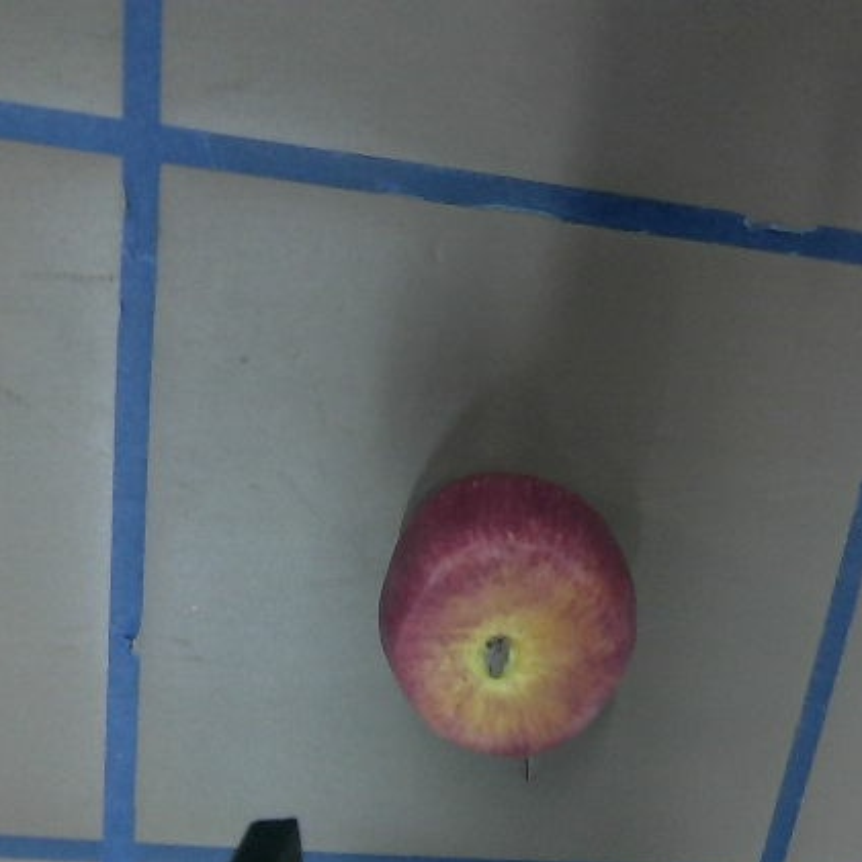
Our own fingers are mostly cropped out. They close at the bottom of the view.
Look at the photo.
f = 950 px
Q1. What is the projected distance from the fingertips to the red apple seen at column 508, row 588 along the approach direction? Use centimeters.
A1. 9.2

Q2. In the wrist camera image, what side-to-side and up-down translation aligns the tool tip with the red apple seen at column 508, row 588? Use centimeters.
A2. left by 1.4, up by 2.3

